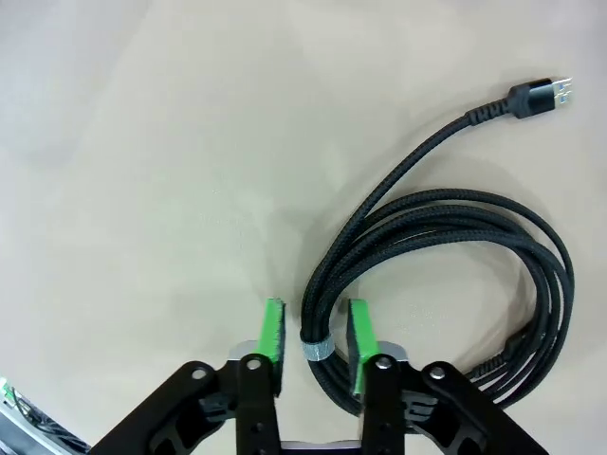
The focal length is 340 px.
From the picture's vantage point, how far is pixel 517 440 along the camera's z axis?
2.53 inches

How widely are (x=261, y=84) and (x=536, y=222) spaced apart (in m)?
0.132

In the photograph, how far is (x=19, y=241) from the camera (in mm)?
170

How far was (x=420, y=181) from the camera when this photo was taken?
13.6 cm

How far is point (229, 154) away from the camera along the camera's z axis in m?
0.139

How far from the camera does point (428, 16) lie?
109 millimetres

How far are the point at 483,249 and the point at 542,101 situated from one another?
7.2cm

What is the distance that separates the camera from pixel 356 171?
137 mm

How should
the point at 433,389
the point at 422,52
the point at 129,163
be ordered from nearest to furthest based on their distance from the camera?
1. the point at 433,389
2. the point at 422,52
3. the point at 129,163

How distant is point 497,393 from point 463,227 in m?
0.118

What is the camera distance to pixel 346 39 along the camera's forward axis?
0.117 meters

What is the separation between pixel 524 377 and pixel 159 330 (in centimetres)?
21.8

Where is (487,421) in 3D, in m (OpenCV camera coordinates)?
(0.049, 0.050, 0.073)

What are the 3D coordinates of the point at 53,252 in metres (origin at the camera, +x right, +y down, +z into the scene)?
(-0.152, 0.011, 0.169)

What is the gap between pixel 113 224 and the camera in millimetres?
157

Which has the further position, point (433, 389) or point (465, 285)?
point (465, 285)

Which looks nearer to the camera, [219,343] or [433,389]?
[433,389]

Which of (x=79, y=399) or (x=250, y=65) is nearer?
(x=250, y=65)

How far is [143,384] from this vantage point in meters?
0.203

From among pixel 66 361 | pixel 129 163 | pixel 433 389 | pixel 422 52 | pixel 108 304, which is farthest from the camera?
pixel 66 361

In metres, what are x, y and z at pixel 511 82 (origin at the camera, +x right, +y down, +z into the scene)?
(0.086, -0.063, 0.115)

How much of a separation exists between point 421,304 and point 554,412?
0.568 feet

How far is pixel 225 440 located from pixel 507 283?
0.216 metres
